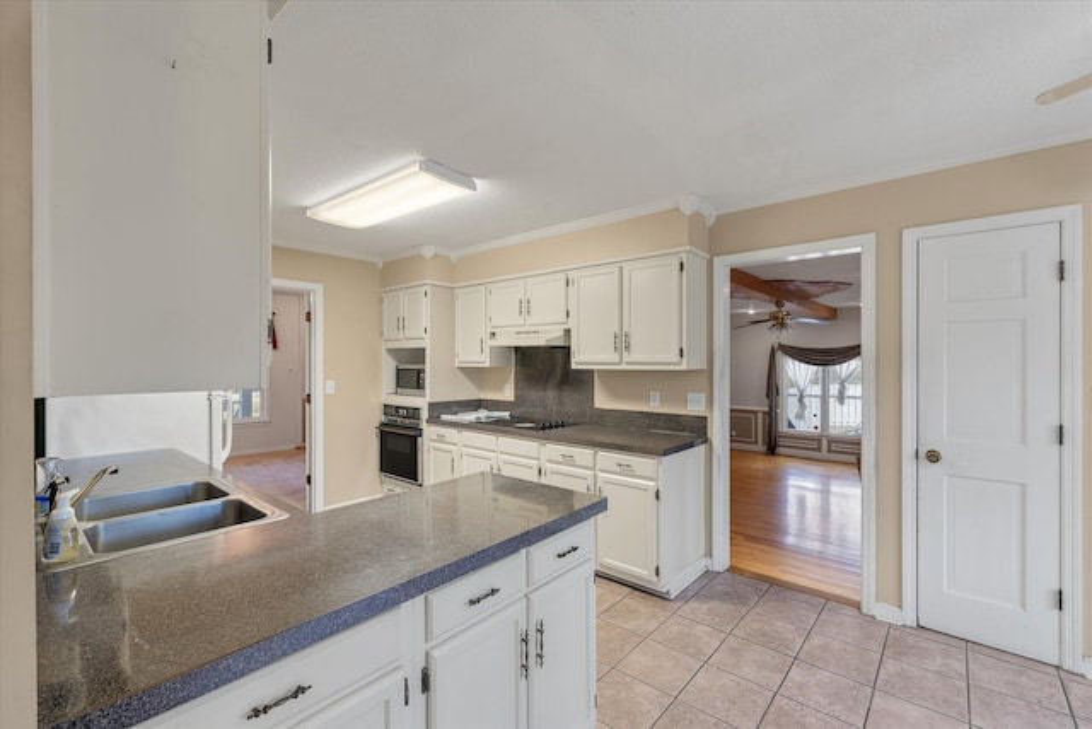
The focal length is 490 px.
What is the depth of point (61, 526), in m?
1.278
